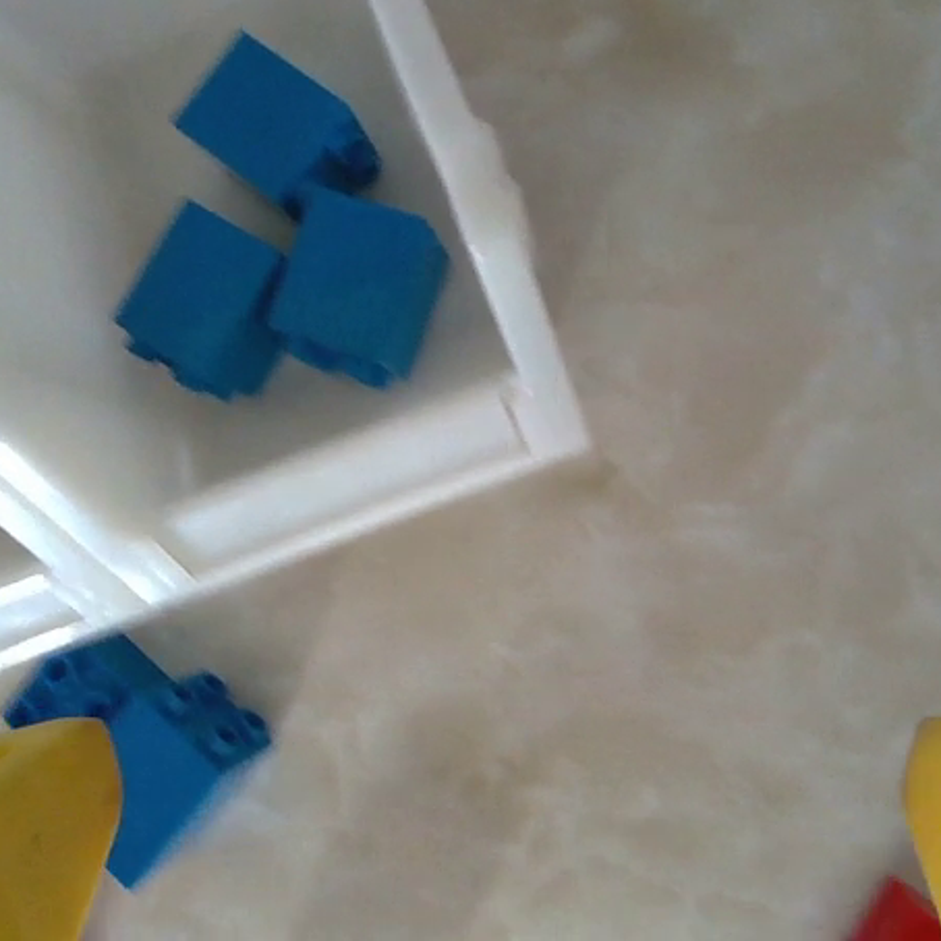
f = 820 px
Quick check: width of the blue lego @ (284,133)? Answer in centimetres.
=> 3.1
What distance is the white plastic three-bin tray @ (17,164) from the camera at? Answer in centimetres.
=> 20.9
